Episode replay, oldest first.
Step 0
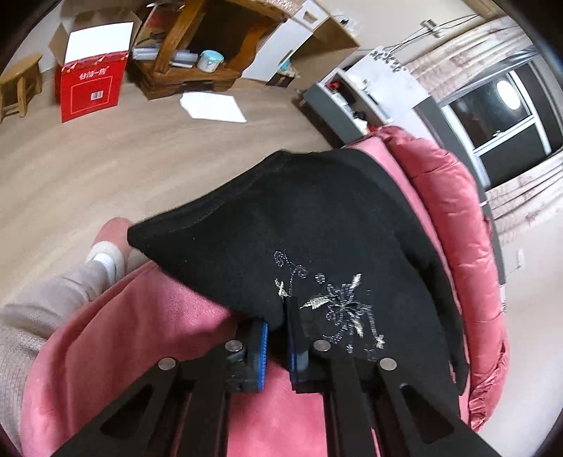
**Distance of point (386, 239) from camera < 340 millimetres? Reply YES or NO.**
YES

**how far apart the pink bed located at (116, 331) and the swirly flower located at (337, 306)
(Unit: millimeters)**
~142 millimetres

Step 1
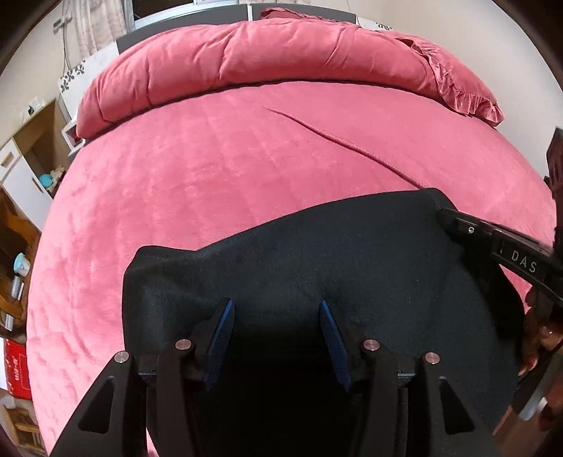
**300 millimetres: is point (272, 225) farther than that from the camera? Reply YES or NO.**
NO

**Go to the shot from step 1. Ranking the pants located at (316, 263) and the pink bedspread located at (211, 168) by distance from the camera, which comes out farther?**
the pink bedspread

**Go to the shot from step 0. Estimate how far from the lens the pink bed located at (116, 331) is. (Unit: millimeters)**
~82 millimetres

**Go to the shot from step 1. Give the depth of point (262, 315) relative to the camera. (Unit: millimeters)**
~128 millimetres

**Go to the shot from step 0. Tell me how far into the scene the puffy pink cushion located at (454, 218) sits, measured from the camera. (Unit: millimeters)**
~457 millimetres

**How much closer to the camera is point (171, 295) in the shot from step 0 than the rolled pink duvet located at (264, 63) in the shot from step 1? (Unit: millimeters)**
263 millimetres

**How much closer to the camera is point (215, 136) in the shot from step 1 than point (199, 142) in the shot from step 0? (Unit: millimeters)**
444 millimetres

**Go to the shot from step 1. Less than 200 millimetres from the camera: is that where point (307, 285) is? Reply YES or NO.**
YES

